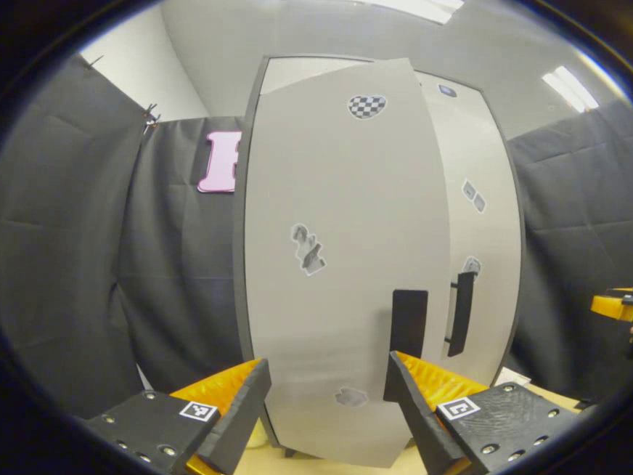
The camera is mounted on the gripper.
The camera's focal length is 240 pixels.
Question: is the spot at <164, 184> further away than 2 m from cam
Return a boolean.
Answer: false

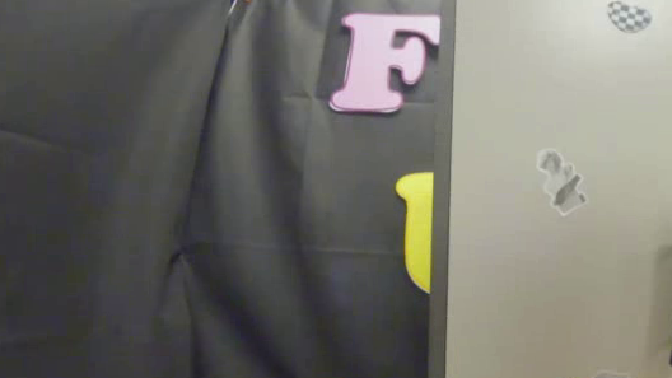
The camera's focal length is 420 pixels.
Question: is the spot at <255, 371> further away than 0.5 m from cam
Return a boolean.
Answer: true

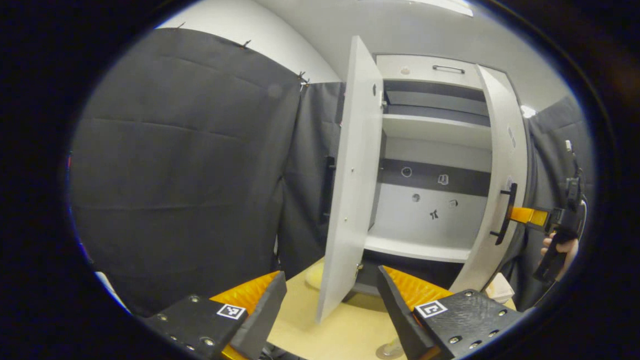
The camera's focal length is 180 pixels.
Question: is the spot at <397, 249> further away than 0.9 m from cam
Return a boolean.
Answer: false

